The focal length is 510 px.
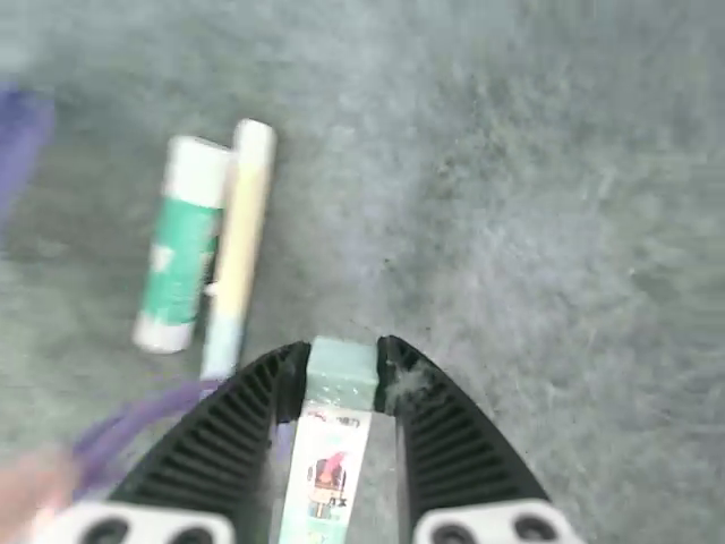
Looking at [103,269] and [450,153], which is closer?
[450,153]

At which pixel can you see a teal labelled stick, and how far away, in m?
[334, 435], 0.124 m

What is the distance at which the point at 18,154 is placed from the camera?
7.87 inches

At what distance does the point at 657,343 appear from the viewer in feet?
0.611

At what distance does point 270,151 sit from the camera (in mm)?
188

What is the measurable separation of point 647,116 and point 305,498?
6.24 inches

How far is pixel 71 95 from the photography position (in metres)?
0.192

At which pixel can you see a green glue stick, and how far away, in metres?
(179,255), 0.184 metres

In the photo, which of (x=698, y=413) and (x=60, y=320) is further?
(x=60, y=320)

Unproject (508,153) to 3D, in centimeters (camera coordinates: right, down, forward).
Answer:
(4.7, -4.1, 17.8)

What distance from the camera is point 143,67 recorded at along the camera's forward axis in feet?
0.610

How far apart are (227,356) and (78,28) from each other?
0.434ft

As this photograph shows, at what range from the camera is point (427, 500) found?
0.278 feet

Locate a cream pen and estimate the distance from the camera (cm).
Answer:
(240, 238), 18.9 cm

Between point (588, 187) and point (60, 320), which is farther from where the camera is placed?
point (60, 320)

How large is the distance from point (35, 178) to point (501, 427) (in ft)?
0.681

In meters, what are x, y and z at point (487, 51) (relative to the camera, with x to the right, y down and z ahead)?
(0.038, -0.074, 0.171)

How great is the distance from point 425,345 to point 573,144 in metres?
0.089

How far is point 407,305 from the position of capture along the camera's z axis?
0.641ft

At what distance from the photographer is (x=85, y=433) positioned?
8.87 inches

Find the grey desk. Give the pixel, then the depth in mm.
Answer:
(544,170), 178 mm
